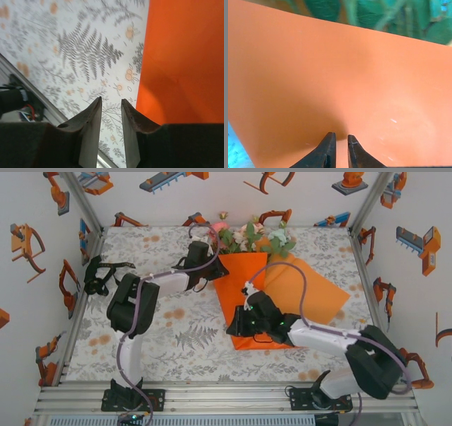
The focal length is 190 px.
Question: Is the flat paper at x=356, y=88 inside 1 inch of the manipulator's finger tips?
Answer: no

